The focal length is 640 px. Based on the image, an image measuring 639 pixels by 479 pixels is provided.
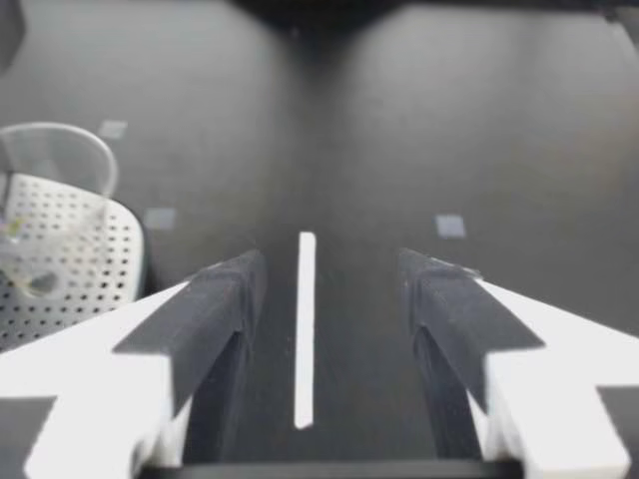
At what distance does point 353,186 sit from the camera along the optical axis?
1.583ft

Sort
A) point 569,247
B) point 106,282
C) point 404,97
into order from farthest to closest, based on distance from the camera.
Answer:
point 404,97 > point 569,247 > point 106,282

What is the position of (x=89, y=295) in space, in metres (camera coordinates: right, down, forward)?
(-0.148, 0.035, 0.377)

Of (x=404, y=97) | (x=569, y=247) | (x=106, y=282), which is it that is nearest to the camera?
(x=106, y=282)

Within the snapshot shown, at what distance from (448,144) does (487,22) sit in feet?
0.618

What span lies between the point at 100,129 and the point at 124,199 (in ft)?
0.259

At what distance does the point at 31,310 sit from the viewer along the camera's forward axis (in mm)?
373

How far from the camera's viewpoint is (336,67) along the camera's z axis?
57.1 centimetres

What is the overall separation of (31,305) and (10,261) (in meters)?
0.036

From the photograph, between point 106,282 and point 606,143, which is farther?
point 606,143

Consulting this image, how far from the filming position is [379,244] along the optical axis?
0.449 m

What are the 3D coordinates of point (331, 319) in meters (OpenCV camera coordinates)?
(-0.005, 0.054, 0.408)

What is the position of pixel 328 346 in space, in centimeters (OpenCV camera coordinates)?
(-0.6, 6.9, 39.6)

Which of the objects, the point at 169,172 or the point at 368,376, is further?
the point at 169,172

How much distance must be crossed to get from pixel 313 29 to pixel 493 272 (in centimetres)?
30.7

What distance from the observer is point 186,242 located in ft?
1.440

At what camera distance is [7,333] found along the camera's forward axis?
36.0 centimetres

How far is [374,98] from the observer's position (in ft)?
1.800

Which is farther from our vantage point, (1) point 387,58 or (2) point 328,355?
(1) point 387,58

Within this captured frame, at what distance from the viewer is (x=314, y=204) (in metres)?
0.469

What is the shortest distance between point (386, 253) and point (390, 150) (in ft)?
0.343

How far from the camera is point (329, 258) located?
439mm

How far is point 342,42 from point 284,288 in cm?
28.1
